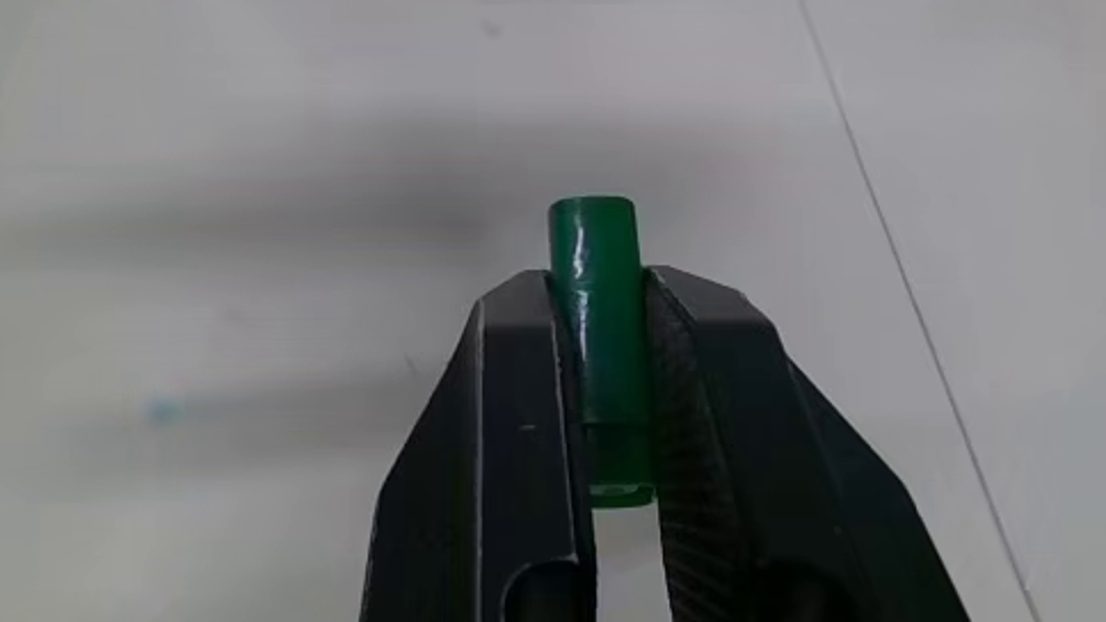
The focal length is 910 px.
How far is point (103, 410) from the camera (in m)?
0.16
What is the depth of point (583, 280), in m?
0.10
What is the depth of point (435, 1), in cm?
23.0
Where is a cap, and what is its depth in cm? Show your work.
Location: (599, 312)
Edge pixels: (593, 198), (613, 506)
Apparent size = √((613 - 593)² + (506 - 198)²) = 309 px
Actual size ≈ 3.3 cm
Depth = focal length · actual size / apparent size = 910 · 3.3 / 309 = 9.7 cm
